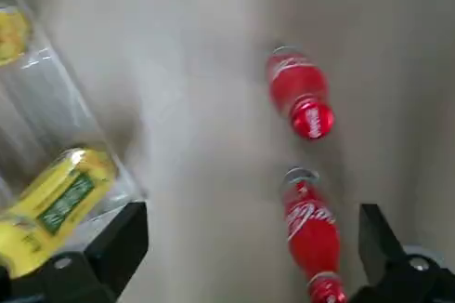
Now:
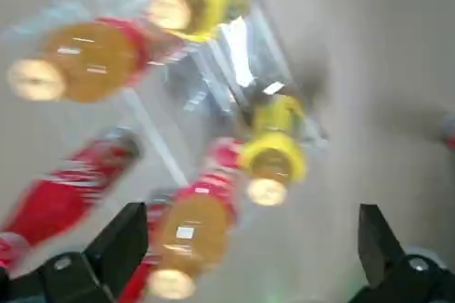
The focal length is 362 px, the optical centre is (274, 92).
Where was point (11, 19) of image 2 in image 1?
out of view
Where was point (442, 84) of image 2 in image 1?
[274, 134]
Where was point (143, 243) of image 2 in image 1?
on the gripper
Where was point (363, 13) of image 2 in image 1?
[177, 52]
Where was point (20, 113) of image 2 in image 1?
out of view
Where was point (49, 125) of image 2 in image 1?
out of view
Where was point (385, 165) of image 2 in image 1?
[218, 227]
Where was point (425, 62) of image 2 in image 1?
[254, 110]
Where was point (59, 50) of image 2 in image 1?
out of view
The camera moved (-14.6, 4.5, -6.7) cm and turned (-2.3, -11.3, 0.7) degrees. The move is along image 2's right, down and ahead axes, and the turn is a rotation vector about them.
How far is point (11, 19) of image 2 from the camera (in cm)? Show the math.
In image 1: out of view, so can't triangulate
Depth ≈ 52.7 cm
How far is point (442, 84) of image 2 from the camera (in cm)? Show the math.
In image 1: (274, 134)
Lens distortion: small
With the camera's turn undone = (274, 134) rotated by (2.3, 11.3, -0.7) degrees = (347, 120)
Parallax in x = 347 − 442 = -95 px
Pixels from centre = 347 − 274 = 73 px
Depth = (focal length × move right − pixels from centre × move ahead) / parallax = (362 × (-14.6) − 73 × (-6.7)) / (-95) = (-5285.2 − (-489.1)) / (-95) = -4796.1 / (-95) = 50.5 cm
